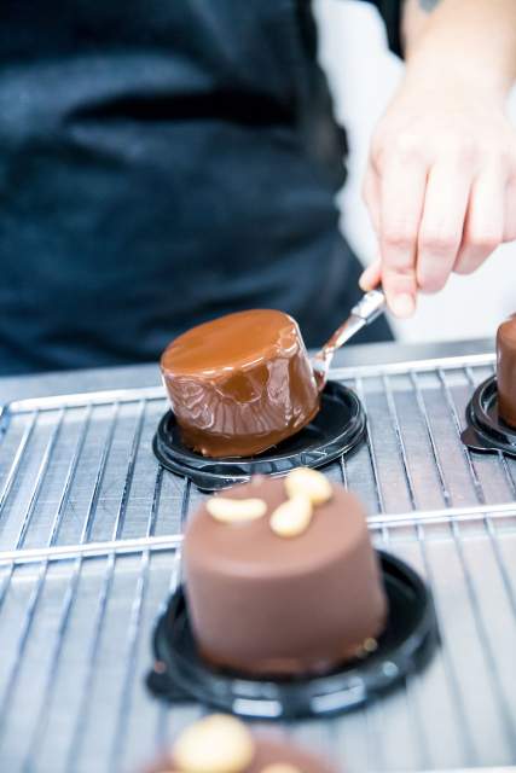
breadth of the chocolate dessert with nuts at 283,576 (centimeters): 7.0
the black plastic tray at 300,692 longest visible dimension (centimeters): 10.0
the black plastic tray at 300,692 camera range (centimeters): 54.6
